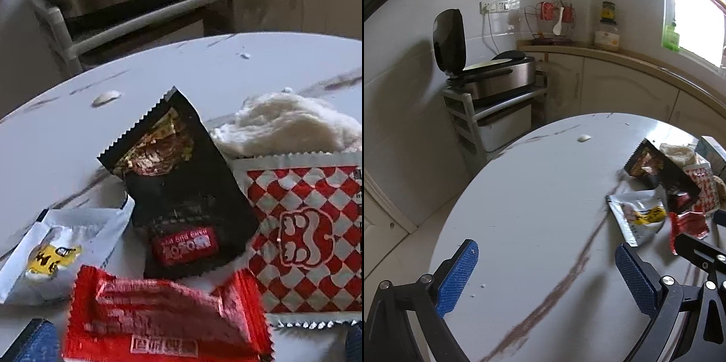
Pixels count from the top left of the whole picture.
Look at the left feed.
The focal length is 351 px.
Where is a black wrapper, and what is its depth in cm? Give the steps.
Position in the image: (182, 200)
Endpoints: (131, 215), (226, 161)
Apparent size = √((226 − 131)² + (215 − 161)²) = 109 px
True size ≈ 5.0 cm
Distance = focal length × true size / apparent size = 351 × 5.0 / 109 = 16.1 cm
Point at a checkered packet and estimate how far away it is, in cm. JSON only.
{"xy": [321, 246], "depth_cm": 13.0}
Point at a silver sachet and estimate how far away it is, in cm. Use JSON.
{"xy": [58, 257], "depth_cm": 15.6}
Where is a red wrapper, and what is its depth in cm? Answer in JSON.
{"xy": [166, 328], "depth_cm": 12.9}
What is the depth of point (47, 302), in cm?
14.8
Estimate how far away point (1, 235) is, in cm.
17.6
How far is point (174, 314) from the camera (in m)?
0.128
